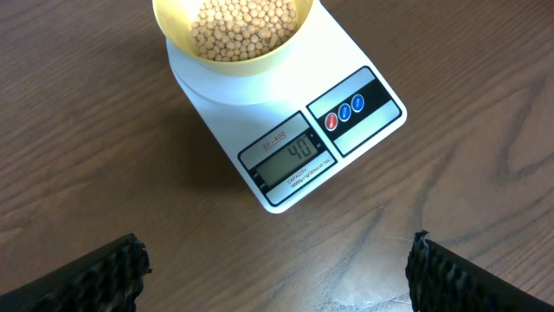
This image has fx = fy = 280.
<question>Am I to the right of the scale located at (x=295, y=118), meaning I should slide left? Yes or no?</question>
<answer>no</answer>
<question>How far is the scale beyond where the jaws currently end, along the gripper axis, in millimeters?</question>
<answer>162</answer>
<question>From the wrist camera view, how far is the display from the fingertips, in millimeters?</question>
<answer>151</answer>
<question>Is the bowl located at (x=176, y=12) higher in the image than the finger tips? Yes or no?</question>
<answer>yes</answer>
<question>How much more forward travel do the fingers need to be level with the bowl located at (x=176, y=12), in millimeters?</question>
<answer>168</answer>
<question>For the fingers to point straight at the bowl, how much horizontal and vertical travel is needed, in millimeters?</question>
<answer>left 78, up 77</answer>
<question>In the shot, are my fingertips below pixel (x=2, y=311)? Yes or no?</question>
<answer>no</answer>
